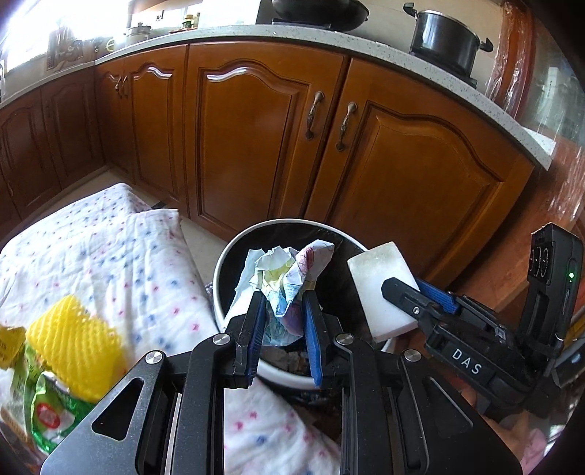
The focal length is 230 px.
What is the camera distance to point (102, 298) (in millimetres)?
179

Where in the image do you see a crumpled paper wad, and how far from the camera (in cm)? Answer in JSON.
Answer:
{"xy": [288, 270], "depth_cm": 11.5}

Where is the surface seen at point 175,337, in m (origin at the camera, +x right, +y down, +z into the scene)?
(-0.096, 0.088, 0.175)

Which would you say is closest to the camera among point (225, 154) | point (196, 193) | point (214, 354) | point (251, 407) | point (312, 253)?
point (214, 354)

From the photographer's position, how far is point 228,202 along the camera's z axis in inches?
27.49

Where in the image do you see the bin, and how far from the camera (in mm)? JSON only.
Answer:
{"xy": [223, 255], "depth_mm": 219}

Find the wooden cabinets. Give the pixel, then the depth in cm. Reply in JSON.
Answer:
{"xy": [256, 139], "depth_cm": 51.3}

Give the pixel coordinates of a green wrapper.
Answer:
(47, 413)

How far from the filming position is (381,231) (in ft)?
1.635

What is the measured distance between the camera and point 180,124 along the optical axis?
600 mm

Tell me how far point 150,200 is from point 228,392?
1053 mm

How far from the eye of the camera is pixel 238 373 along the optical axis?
0.208 feet

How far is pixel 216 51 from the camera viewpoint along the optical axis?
15.65 inches

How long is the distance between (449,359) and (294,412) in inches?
5.41

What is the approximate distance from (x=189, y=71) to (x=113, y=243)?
1.756ft

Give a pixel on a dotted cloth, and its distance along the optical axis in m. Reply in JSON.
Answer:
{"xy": [103, 249], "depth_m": 0.220}

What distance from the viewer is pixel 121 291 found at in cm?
19.2

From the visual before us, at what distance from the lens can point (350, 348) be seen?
7.0 centimetres

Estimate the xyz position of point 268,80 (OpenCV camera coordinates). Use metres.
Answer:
(-0.029, -0.350, 0.405)

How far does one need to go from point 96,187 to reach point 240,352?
1473 mm

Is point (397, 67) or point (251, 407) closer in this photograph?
point (251, 407)

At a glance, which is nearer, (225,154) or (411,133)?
(411,133)
